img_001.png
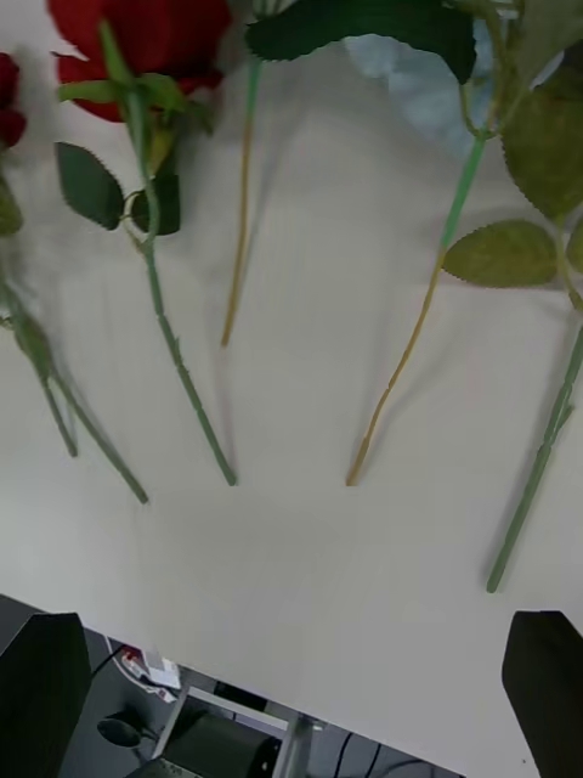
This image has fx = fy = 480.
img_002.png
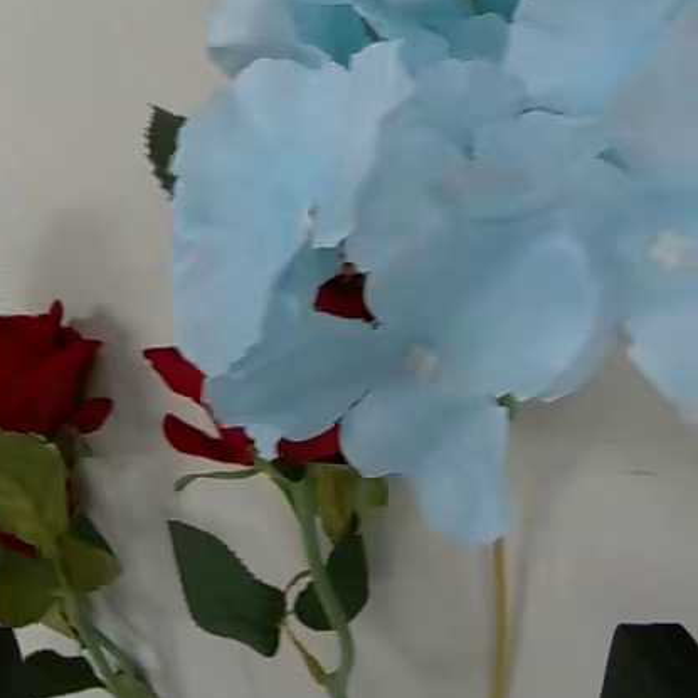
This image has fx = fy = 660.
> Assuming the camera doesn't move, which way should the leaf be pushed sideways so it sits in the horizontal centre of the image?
Right.
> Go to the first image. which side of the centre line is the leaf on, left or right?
Right.
